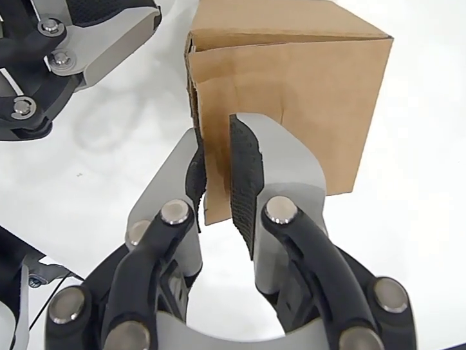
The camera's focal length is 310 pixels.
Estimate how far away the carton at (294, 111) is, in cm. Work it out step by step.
True size ≈ 7.9 cm
Edges: (191, 111), (374, 111)
Size in the image = 374 − 191 = 183 px
Depth = focal length × true size / size in the image = 310 × 7.9 / 183 = 13.4 cm
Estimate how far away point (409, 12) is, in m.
0.19
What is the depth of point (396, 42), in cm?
20.0
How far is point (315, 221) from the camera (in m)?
0.09
